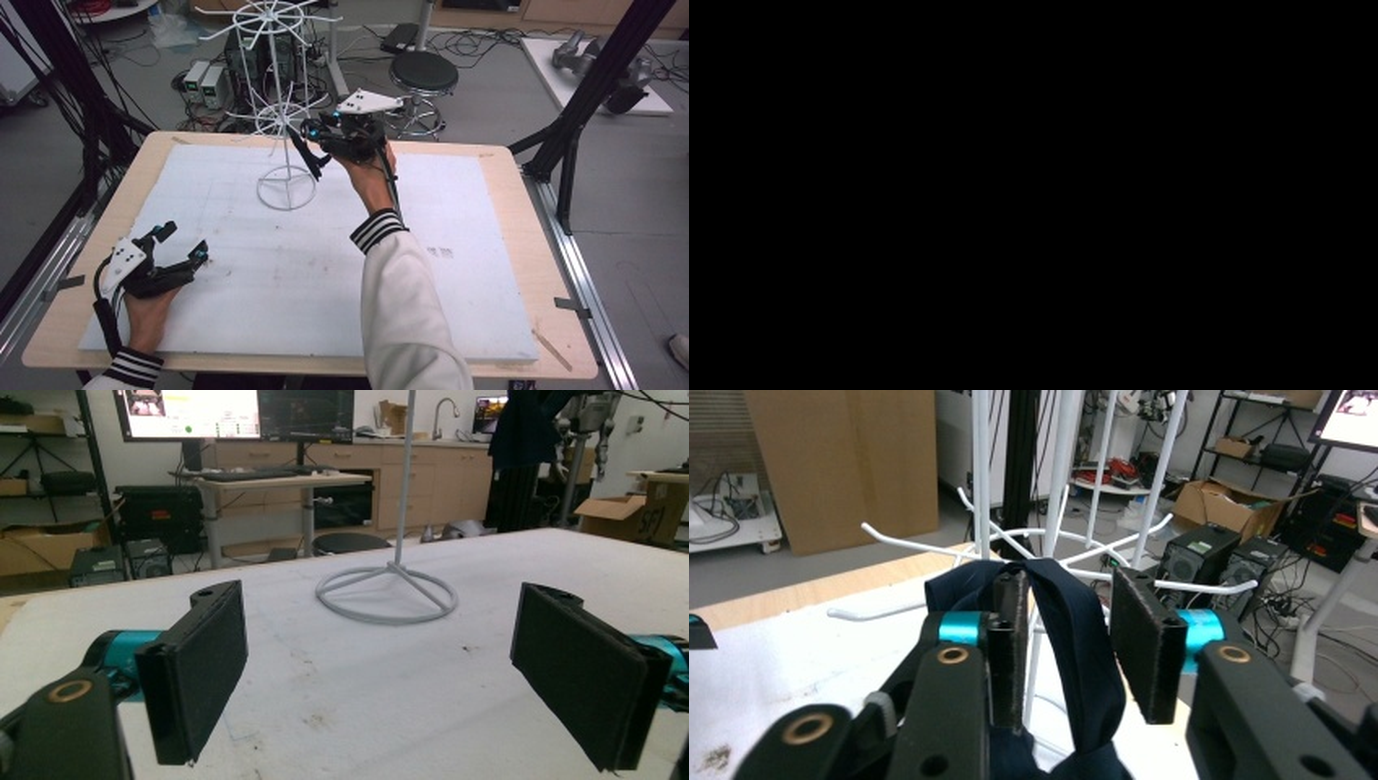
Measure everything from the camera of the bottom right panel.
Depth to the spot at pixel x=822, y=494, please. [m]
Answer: 1.64
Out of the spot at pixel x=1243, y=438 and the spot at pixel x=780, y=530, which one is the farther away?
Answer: spot at pixel x=1243, y=438
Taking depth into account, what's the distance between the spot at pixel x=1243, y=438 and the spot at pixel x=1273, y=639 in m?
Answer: 1.97
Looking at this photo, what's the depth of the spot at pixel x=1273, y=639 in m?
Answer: 1.59
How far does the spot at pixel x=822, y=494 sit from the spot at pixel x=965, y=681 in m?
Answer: 1.90
